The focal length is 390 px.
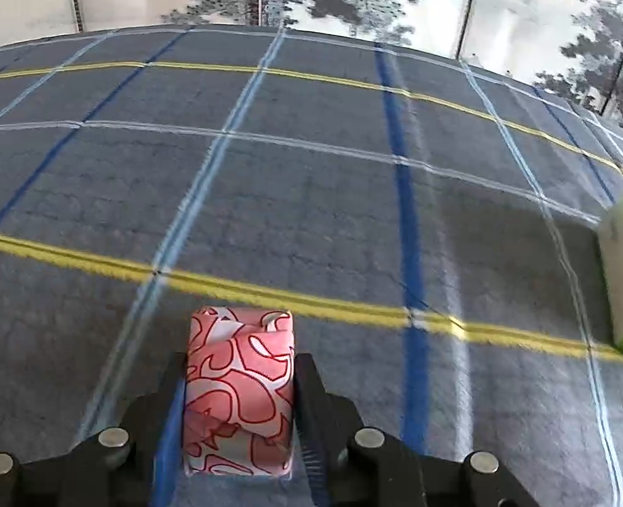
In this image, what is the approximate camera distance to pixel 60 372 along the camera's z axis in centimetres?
11.2

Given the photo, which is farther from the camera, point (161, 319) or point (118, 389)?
point (161, 319)

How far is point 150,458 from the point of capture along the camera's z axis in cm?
6.4

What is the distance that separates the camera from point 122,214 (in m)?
0.166

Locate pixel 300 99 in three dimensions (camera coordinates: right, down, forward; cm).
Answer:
(-0.5, -11.0, 26.2)

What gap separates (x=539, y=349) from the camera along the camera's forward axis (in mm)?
148

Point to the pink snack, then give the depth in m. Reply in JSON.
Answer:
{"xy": [241, 393], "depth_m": 0.096}

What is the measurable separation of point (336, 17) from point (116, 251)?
819 mm

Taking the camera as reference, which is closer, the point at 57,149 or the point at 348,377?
the point at 348,377

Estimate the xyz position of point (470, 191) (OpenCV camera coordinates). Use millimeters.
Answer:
(95, -36, 215)

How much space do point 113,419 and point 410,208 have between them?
0.164m

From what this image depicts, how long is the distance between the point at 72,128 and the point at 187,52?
0.152m

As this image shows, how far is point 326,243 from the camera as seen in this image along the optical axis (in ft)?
0.561

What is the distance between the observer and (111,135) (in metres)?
0.210

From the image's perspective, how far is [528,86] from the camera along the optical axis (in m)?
0.393

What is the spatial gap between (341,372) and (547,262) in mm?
137

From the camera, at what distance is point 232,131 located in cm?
22.3

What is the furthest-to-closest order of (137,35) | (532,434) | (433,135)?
1. (137,35)
2. (433,135)
3. (532,434)
